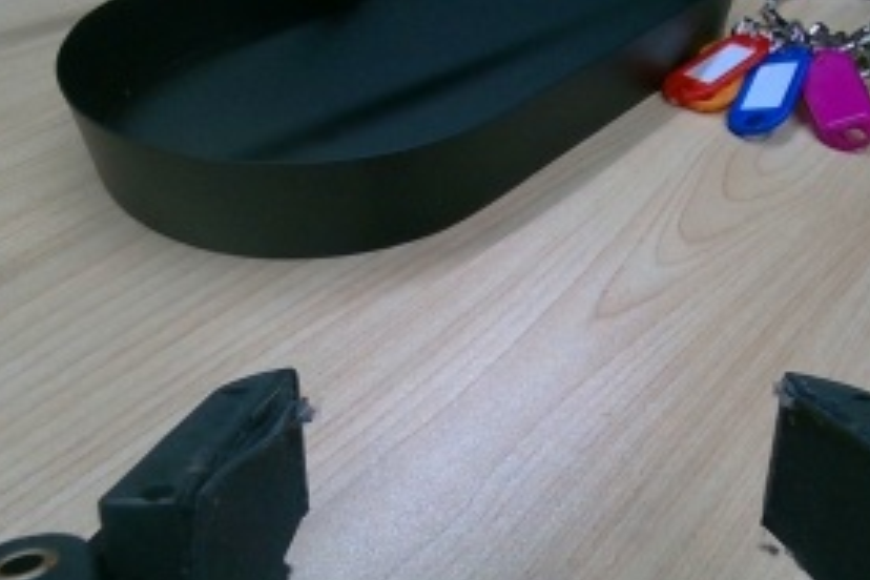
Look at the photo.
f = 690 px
The tags or the tray, farther from camera? Return JSON.
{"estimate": "tags"}
Does the width of the tags exceed 1cm? Return JSON.
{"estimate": true}
Taking depth into account, what's the distance between the tray seen at (275,203) and the tags seen at (811,86)? Answer in cm. Return JSON.
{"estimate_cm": 21}
